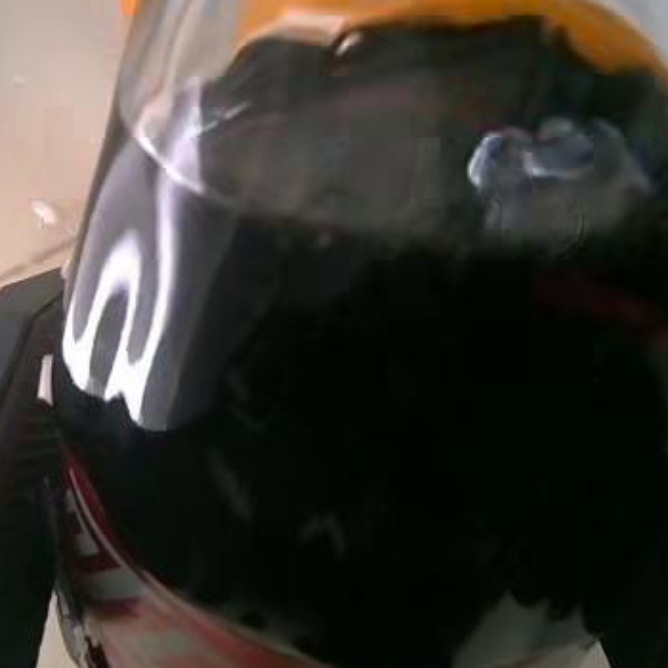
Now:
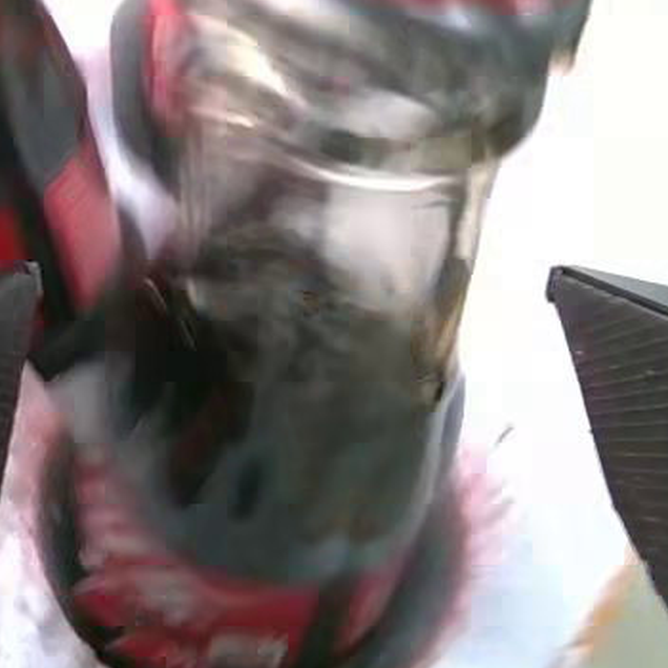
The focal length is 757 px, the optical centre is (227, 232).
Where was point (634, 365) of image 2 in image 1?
on the gripper
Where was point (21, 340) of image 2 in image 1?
on the gripper
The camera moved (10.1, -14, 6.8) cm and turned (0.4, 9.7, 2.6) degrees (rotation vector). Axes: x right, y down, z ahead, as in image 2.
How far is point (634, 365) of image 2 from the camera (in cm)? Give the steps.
In image 1: it moves with the camera, so can't triangulate
Estimated depth ≈ 8.3 cm
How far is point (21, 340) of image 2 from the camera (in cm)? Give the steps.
In image 1: it moves with the camera, so can't triangulate
Estimated depth ≈ 9.1 cm
